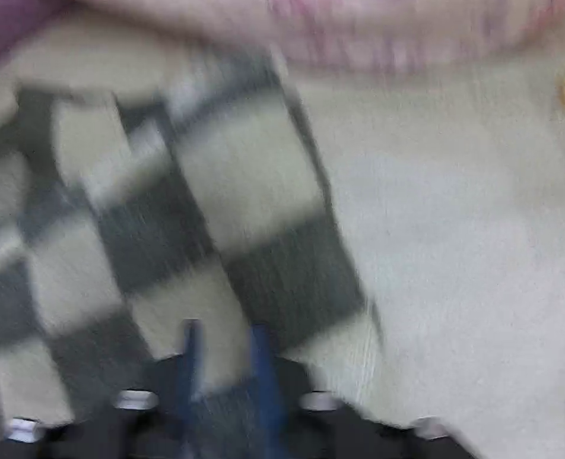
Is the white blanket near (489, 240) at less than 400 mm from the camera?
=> yes
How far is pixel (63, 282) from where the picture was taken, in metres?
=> ~0.196 m
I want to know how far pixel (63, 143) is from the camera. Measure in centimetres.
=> ~24.0 cm
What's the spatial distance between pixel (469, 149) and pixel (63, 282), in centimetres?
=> ~27.6 cm
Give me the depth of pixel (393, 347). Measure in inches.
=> ~7.5 in
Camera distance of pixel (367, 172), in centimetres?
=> ~22.1 cm
